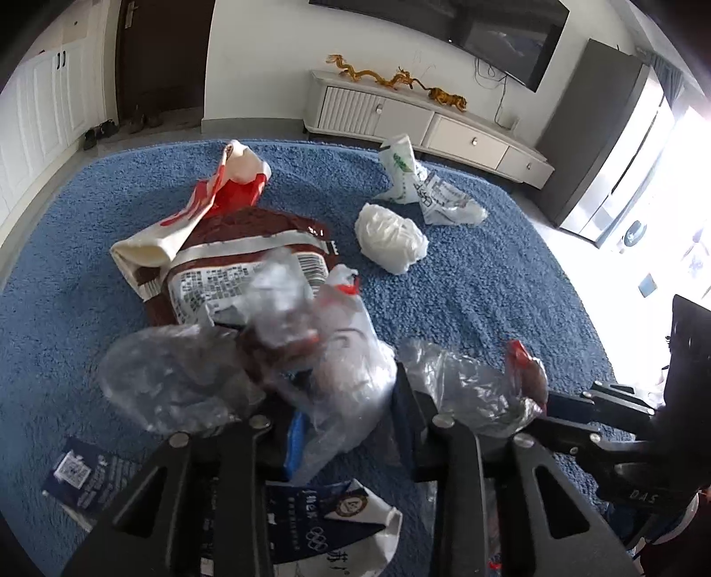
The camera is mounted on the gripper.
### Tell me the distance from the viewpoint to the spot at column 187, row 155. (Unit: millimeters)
212 mm.

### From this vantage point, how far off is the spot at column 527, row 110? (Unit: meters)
1.346 m.

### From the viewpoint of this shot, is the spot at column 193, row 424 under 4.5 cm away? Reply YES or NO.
NO.

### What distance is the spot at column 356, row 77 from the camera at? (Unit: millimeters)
1027 mm.

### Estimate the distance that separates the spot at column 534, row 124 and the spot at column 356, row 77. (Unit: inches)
59.0 in.

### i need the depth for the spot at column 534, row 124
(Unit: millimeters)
1441 mm.

